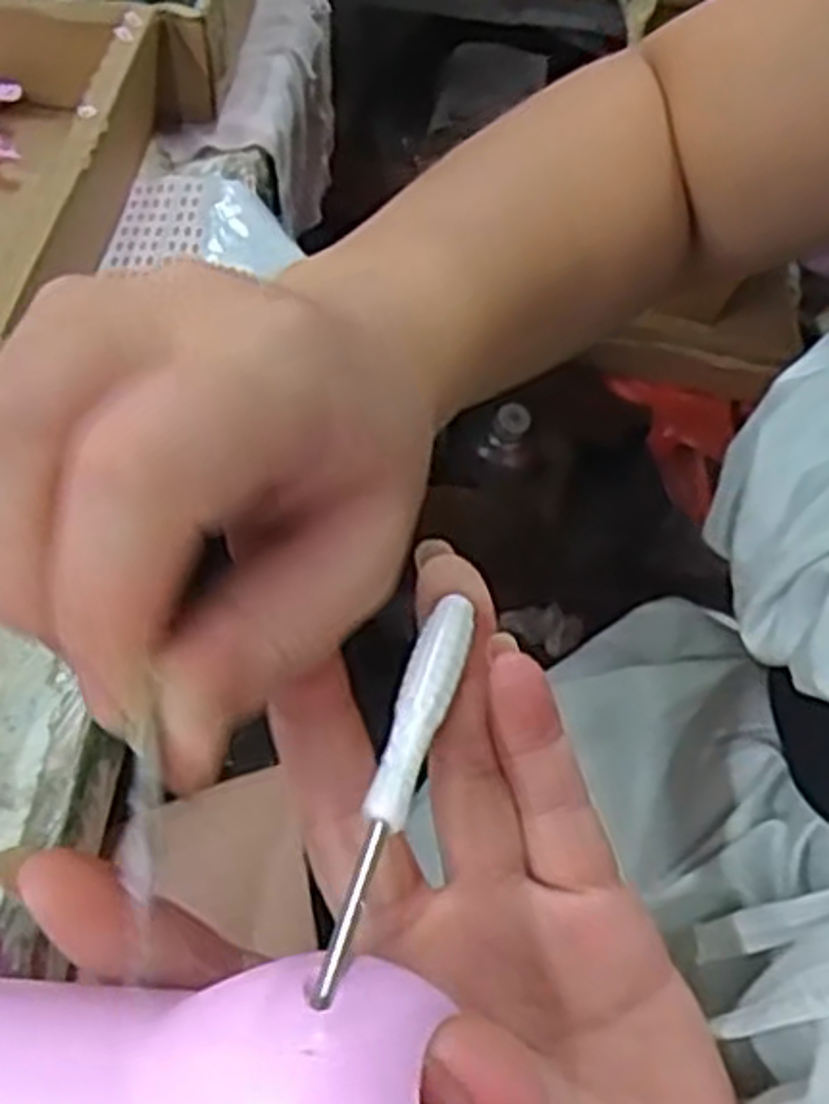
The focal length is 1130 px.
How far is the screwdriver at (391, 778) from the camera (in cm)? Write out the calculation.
Edge pixels: (460, 595), (322, 1009)
True size across the line of sight ≈ 7.2 cm
Size in pixels = √((460 − 322)² + (1009 − 595)²) = 436 px
Depth = focal length × true size ÷ size in pixels = 1130 × 7.2 ÷ 436 = 18.7 cm
